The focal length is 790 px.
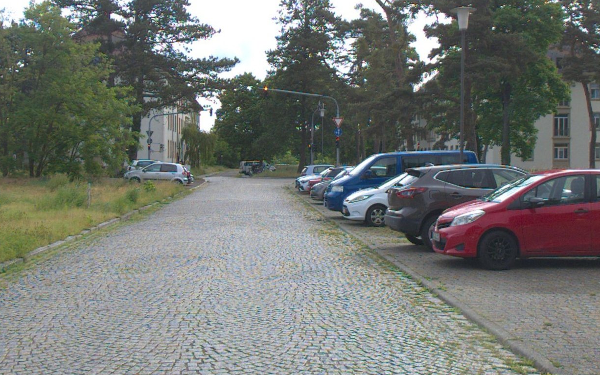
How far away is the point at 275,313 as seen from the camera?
826 cm

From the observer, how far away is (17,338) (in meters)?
7.08

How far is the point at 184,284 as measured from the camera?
33.0 ft

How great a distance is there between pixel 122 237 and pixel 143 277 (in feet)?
21.1

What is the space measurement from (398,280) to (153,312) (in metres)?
4.41

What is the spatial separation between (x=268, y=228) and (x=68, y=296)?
10573 millimetres

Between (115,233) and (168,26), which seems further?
(168,26)

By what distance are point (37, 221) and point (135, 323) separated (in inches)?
492

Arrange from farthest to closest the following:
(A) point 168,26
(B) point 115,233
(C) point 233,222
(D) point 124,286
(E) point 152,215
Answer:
(A) point 168,26
(E) point 152,215
(C) point 233,222
(B) point 115,233
(D) point 124,286

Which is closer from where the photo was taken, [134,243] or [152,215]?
[134,243]

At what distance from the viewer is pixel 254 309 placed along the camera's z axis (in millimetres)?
8343

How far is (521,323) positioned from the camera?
8.22m

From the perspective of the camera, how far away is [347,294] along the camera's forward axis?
9619mm

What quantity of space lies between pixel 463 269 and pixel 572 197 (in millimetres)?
2582

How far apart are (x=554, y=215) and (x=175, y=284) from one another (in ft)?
19.8

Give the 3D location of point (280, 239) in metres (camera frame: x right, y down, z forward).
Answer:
(-0.41, 1.01, 16.30)

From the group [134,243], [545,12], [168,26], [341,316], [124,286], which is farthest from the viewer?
[168,26]

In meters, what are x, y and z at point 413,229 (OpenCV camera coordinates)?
(2.13, 0.75, 15.02)

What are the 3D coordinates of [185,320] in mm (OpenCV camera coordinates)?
(-1116, 1231, 7684)

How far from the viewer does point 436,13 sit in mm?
45993

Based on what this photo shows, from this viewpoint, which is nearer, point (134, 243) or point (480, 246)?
point (480, 246)

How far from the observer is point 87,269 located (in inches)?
461

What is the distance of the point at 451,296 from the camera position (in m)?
9.85
